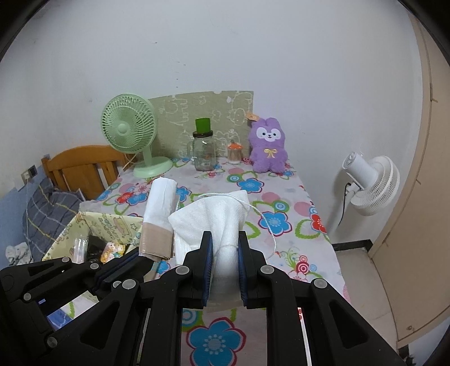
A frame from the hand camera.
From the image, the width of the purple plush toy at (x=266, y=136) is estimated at 12 centimetres.
